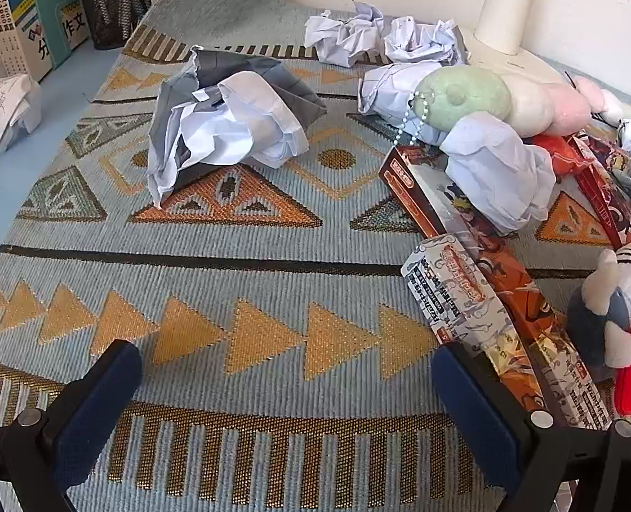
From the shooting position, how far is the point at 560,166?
0.166 meters

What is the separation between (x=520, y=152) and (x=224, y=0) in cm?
27.1

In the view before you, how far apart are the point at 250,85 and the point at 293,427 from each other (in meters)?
0.122

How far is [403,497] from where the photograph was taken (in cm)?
8.9

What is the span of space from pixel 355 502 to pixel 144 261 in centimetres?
12.0

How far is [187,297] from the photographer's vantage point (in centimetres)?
12.3

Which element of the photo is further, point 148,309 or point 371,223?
point 371,223

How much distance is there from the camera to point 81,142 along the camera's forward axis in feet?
0.557

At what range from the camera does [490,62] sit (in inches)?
9.57

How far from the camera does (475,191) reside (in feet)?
0.406

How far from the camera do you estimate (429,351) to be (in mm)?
119

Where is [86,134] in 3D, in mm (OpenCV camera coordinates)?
(-144, -77, 175)

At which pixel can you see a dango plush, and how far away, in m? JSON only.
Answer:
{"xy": [485, 94], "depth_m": 0.121}

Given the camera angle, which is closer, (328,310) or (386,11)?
(328,310)

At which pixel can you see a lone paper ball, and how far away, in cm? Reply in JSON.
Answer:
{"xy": [6, 111], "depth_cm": 14.9}

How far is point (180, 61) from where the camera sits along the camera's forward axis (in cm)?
23.3

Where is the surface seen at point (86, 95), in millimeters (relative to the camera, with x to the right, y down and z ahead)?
(-175, -124, 204)

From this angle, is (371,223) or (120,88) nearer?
(371,223)

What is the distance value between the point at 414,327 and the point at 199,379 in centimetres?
7.9

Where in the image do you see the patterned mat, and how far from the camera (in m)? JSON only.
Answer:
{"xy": [231, 286], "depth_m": 0.127}
